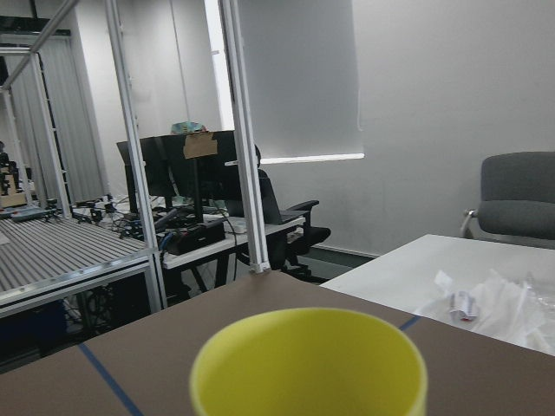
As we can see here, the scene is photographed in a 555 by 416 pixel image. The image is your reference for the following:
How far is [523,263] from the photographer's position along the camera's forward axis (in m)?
1.043

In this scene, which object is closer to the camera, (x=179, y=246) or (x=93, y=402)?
(x=93, y=402)

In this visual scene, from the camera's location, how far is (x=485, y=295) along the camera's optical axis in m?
0.801

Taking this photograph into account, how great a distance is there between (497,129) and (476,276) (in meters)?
1.712

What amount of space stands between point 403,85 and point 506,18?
70.8cm

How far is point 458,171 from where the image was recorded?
2584mm

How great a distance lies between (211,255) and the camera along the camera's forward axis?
5.159ft

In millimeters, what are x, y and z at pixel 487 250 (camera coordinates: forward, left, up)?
(1165, -606, -117)

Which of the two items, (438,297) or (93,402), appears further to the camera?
(438,297)

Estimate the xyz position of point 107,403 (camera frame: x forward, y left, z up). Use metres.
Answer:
(0.524, 0.221, -0.252)

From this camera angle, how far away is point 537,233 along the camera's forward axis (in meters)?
2.009

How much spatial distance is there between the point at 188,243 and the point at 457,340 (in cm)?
113.9

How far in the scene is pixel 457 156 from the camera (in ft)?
8.442

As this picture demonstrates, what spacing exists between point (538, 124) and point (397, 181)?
959 mm

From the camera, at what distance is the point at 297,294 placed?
30.34 inches

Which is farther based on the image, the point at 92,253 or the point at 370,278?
the point at 92,253

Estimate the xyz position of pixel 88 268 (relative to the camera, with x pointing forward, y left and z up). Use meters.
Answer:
(1.274, 0.597, -0.183)

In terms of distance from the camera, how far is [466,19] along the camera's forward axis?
239.5 centimetres

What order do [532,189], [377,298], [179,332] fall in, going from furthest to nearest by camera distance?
1. [532,189]
2. [377,298]
3. [179,332]

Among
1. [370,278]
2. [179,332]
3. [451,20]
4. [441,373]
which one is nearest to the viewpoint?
[441,373]

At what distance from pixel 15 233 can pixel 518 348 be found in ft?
7.490

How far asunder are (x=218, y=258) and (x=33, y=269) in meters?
0.651

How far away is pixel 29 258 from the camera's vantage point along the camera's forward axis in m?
1.492
